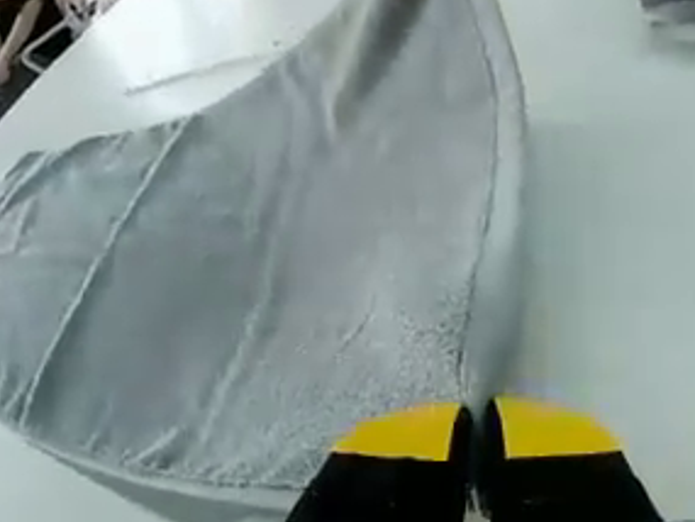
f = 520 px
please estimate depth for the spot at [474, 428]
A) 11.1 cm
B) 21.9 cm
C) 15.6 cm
A)

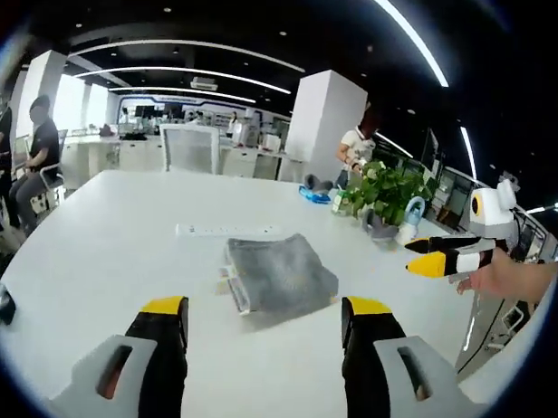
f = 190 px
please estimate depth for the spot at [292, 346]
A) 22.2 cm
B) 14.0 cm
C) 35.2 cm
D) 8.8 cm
A)

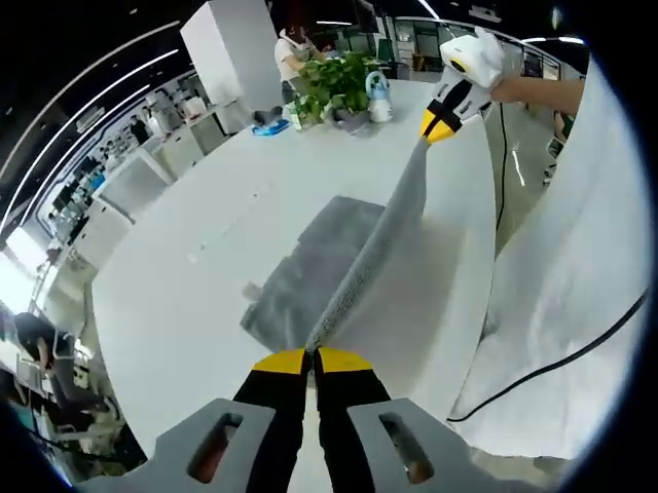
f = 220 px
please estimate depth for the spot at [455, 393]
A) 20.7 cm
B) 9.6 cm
A)

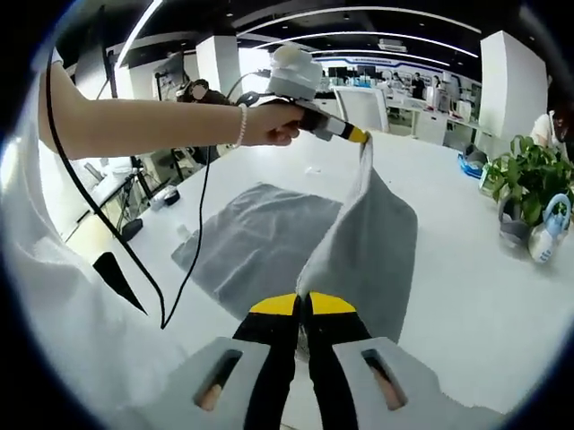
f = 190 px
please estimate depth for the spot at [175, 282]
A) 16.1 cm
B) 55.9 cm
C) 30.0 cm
C)

